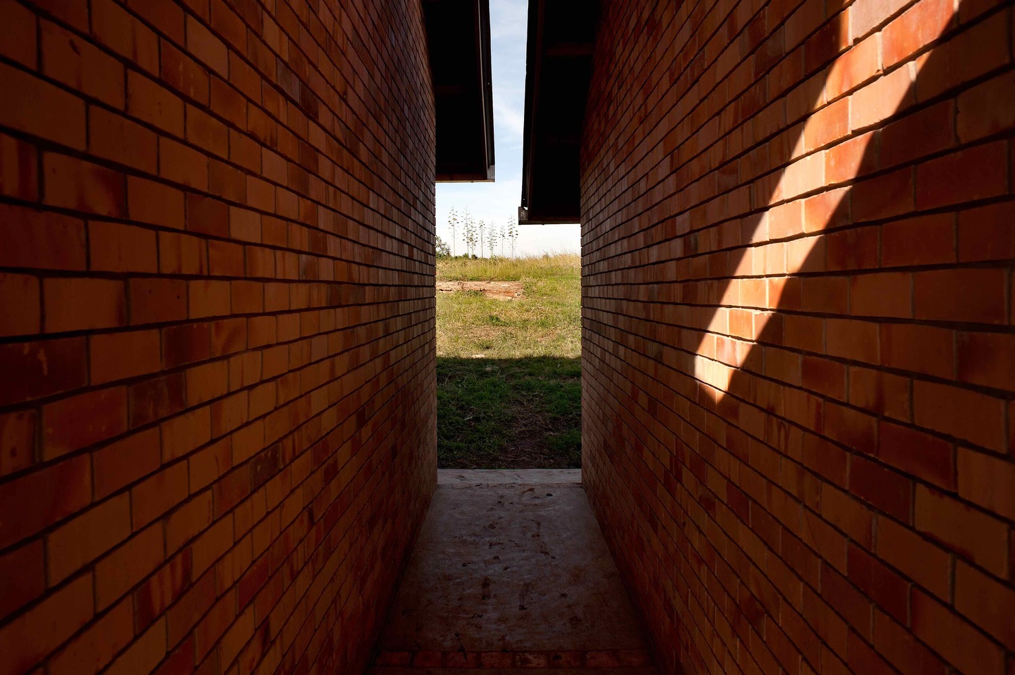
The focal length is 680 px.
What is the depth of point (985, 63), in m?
0.831
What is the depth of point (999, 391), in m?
0.821
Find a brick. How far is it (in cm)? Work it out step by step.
Location: (86, 537)
Endpoints: (46, 570), (129, 503)
Size in the image = sqrt((129 - 46)^2 + (570 - 503)^2) = 107 px
Real size ≈ 13.0 cm
Depth = focal length * real size / size in the image = 680 * 13.0 / 107 = 82.6 cm
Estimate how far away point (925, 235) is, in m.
0.900
